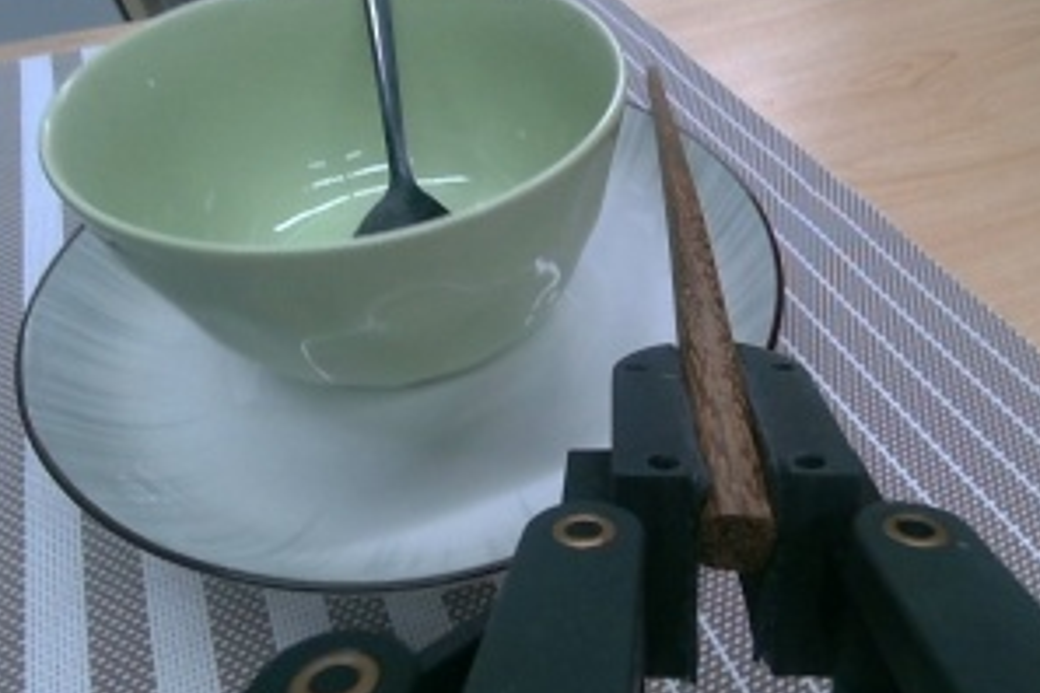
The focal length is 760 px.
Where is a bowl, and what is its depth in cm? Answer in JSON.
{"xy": [211, 152], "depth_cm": 18.9}
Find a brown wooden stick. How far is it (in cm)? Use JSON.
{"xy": [740, 530], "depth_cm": 8.0}
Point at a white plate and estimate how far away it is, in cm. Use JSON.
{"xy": [285, 481], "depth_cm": 17.3}
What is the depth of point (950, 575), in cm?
6.5
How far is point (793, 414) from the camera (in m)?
0.090
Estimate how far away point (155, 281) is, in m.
0.142
